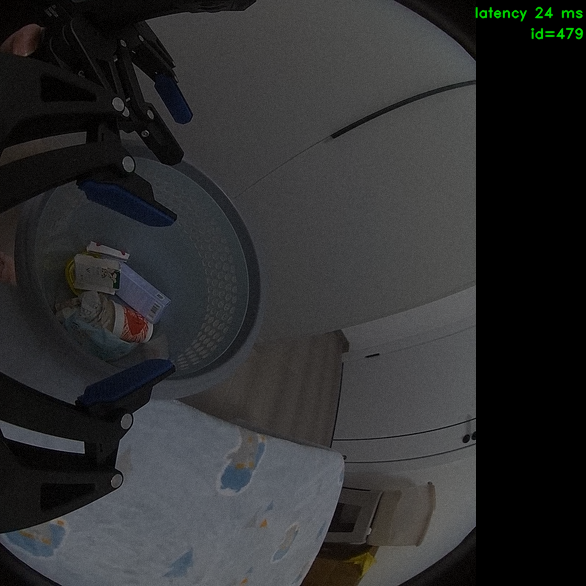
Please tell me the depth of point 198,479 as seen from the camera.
~14.9cm
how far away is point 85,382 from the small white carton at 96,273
~22.8cm
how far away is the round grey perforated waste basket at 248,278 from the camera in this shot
~27.8cm
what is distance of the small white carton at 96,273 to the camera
~30.1cm
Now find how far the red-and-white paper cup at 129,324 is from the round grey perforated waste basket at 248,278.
~20.1cm
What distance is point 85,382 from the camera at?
~12.2cm
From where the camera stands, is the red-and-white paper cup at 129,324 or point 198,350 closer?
Point 198,350
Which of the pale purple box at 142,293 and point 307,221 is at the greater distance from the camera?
Point 307,221
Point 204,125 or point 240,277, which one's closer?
Point 240,277
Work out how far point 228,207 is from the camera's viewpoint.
~27.9cm
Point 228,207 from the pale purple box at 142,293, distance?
~19.2cm
